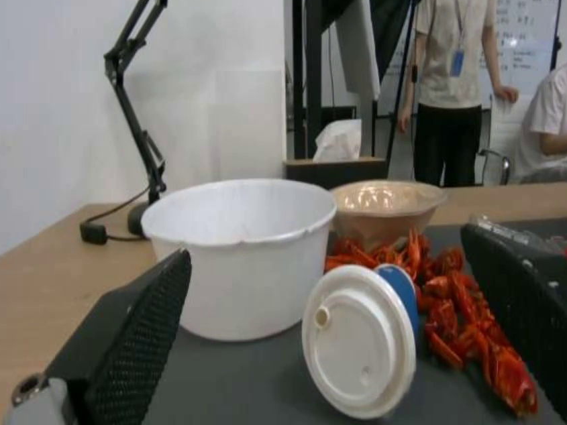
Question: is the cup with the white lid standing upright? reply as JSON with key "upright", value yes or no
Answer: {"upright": "no"}

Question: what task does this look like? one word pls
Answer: Cleanup

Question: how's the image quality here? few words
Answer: bright but a bit soft

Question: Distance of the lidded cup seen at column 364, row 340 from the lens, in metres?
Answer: Close to 0.223 metres.

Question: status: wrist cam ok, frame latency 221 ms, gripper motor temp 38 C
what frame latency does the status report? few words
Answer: 221 ms

